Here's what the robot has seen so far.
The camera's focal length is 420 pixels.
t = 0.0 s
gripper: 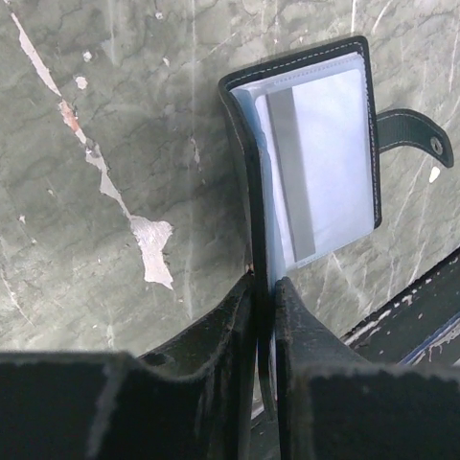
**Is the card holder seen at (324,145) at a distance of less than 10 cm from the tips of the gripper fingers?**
Yes

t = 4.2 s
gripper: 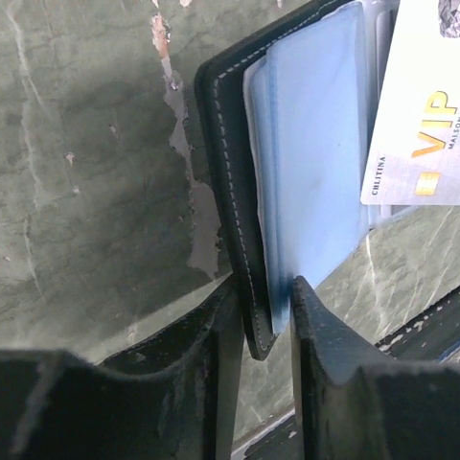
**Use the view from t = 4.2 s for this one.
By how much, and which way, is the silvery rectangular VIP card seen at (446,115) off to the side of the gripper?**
Should be 6.5 cm to the right.

